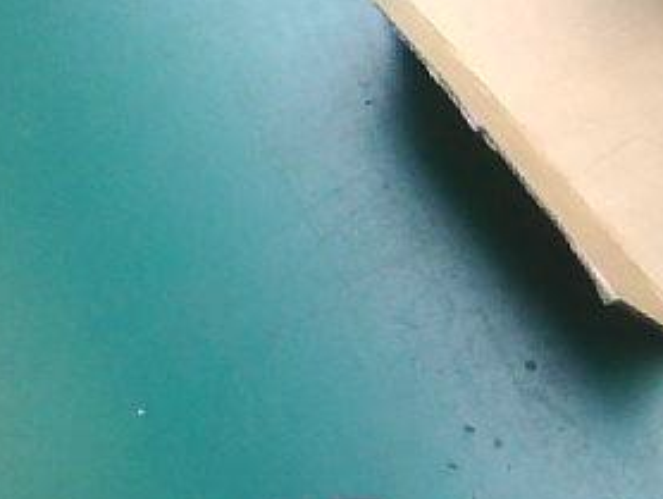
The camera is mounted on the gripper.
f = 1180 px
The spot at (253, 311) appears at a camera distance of 427 mm.
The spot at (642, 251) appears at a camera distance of 397 mm.
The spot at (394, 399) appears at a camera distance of 402 mm.
